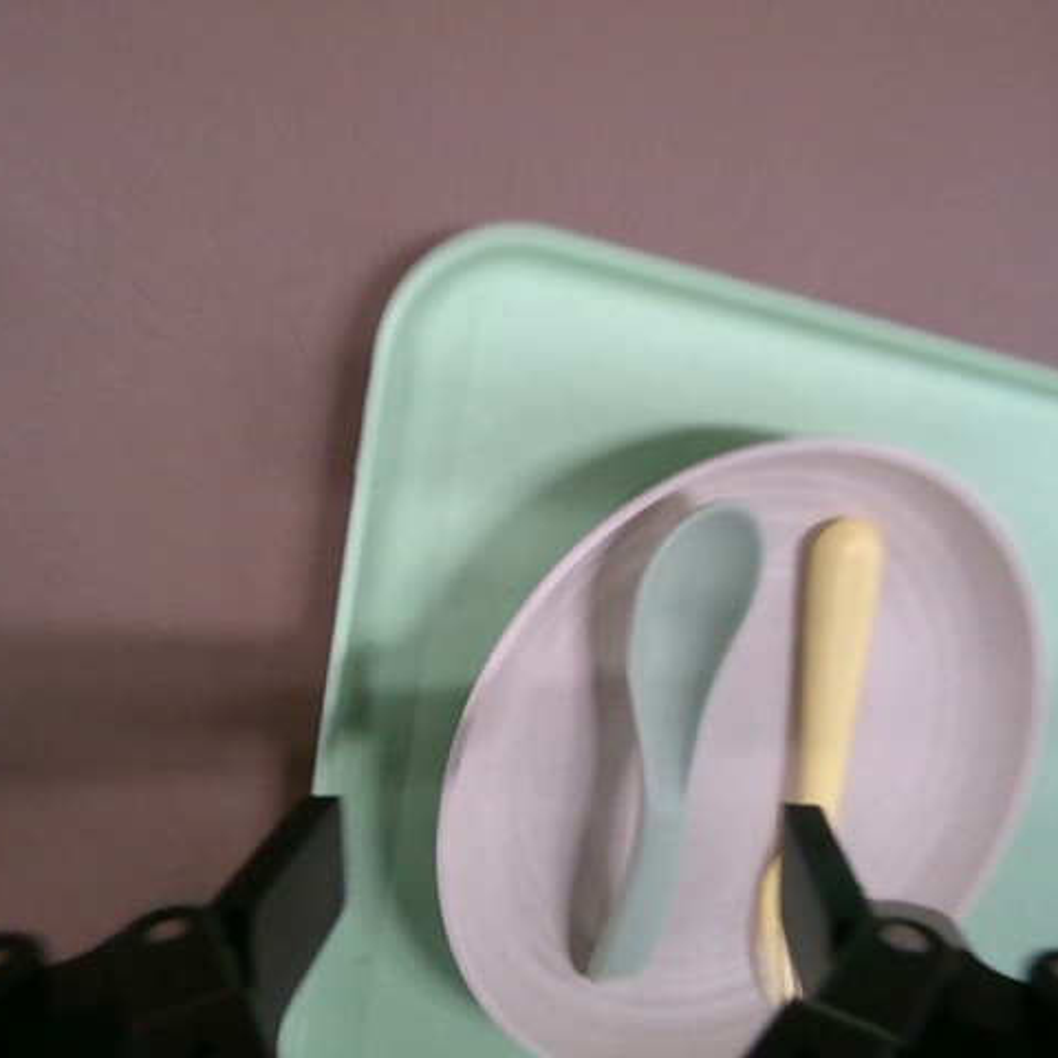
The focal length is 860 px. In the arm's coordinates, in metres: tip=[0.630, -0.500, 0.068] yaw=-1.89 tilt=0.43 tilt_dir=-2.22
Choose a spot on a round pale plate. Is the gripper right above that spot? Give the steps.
Round pale plate: at (543, 772)
Going straight down, the gripper lands at: (485, 744)
Error right in the image ≈ 0.017 m
Error up in the image ≈ -0.013 m
Image right, in the arm's axes = (cos(yaw), sin(yaw)) = (cos(-1.89), sin(-1.89)) = (-0.314, -0.949)
Image up, in the arm's axes = (-sin(yaw), cos(yaw)) = (0.949, -0.314)
Move = error right · image right + error up · image up = 0.017 · (-0.314, -0.949) + (-0.013) · (0.949, -0.314) = (-0.018, -0.012) m
Goal = tip + move = (0.630, -0.500) + (-0.018, -0.012) = (0.612, -0.512) m
Distance to move = √((-0.018)² + (-0.012)²) = 0.022 m
Lined up (within 0.02 m)? 0.022 ≥ 0.02, so no
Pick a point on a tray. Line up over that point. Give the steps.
Tray: at (556, 369)
Going straight down, the gripper lands at: (485, 744)
Error right in the image ≈ 0.026 m
Error up in the image ≈ 0.092 m
Image right, in the arm's axes = (cos(yaw), sin(yaw)) = (cos(-1.89), sin(-1.89)) = (-0.314, -0.949)
Image up, in the arm's axes = (-sin(yaw), cos(yaw)) = (0.949, -0.314)
Move = error right · image right + error up · image up = 0.026 · (-0.314, -0.949) + 0.092 · (0.949, -0.314) = (0.079, -0.054) m
Goal = tip + move = (0.630, -0.500) + (0.079, -0.054) = (0.709, -0.554) m
Distance to move = √(0.079² + (-0.054)²) = 0.096 m
Already lined up (within 0.02 m)? 0.096 ≥ 0.02, so no
